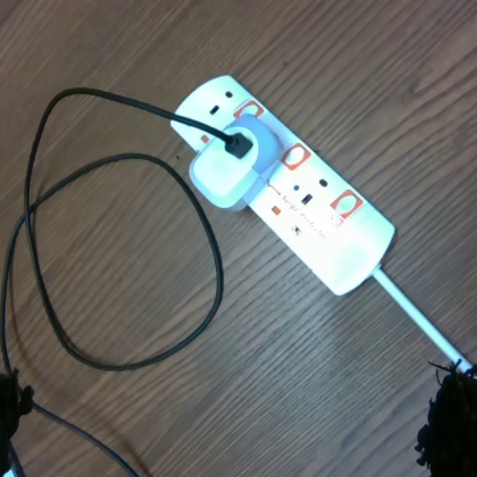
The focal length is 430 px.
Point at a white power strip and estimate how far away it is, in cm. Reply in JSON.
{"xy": [308, 204], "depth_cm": 32.2}
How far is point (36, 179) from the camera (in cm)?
44.2
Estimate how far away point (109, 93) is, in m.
0.420
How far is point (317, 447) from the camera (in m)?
0.334
